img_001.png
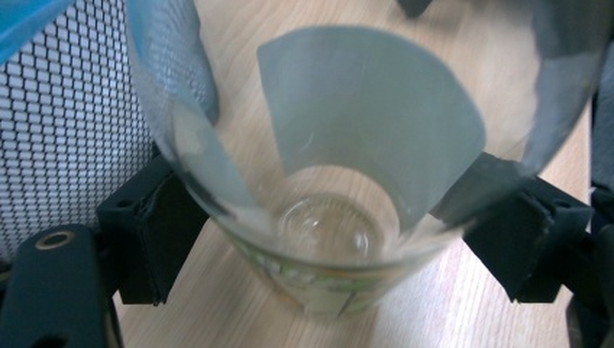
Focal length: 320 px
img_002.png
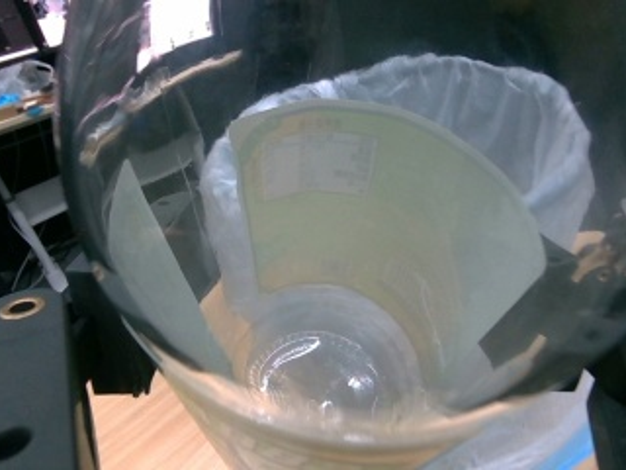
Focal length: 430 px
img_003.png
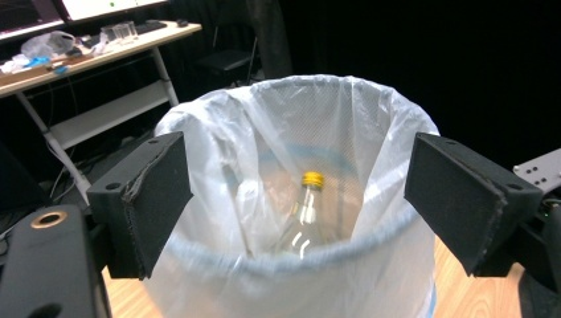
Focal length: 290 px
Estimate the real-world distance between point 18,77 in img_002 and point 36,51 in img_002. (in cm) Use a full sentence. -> The distance separating point 18,77 in img_002 and point 36,51 in img_002 is roughly 29.0 cm.
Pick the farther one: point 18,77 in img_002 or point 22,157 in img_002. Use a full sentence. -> Of point 18,77 in img_002 and point 22,157 in img_002, the one with the larger depth is point 22,157 in img_002.
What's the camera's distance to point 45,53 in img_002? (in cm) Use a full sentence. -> Point 45,53 in img_002 sits 162.6 cm from the camera.
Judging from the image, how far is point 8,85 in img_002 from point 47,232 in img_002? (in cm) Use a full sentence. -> The 3D distance between point 8,85 in img_002 and point 47,232 in img_002 comes to 68.3 cm.
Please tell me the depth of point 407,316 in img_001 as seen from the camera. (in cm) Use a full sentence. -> Looking through the camera, point 407,316 in img_001 is about 14.3 cm away.
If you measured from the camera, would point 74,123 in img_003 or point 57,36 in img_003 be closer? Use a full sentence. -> Between point 74,123 in img_003 and point 57,36 in img_003, the one that comes first in depth is point 57,36 in img_003.
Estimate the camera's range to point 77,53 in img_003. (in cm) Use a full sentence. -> From the lens, point 77,53 in img_003 is about 137.7 cm away.
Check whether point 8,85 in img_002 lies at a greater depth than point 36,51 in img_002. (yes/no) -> no
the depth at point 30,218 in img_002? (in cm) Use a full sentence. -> The camera sees point 30,218 in img_002 at a depth of 164.2 cm.
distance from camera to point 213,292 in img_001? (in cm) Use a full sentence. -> The range from the camera to point 213,292 in img_001 is 15.0 cm.
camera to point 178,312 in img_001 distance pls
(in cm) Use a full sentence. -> By my estimate, point 178,312 in img_001 is 14.6 cm from the camera.
